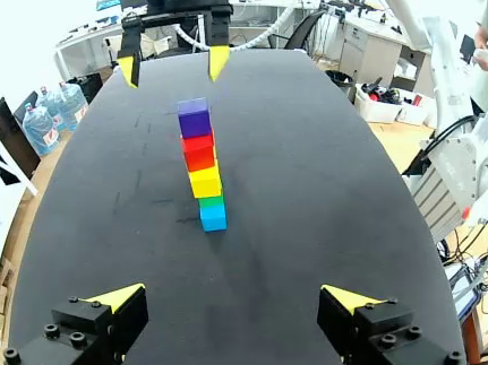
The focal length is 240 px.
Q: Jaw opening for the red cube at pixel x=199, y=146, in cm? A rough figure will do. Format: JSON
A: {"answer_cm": 3}
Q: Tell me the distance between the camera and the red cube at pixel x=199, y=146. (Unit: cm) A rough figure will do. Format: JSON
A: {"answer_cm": 23}
